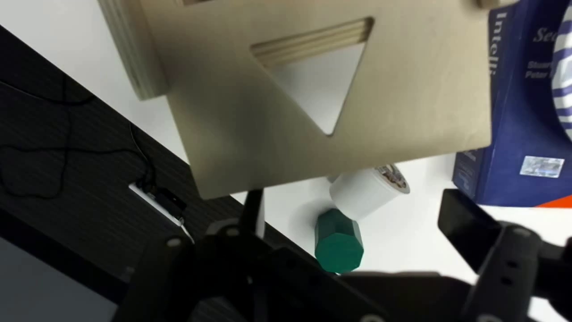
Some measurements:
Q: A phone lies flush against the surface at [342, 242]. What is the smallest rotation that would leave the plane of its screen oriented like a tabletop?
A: 4 degrees
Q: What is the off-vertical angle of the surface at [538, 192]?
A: 87 degrees
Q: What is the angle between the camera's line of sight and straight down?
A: 22 degrees
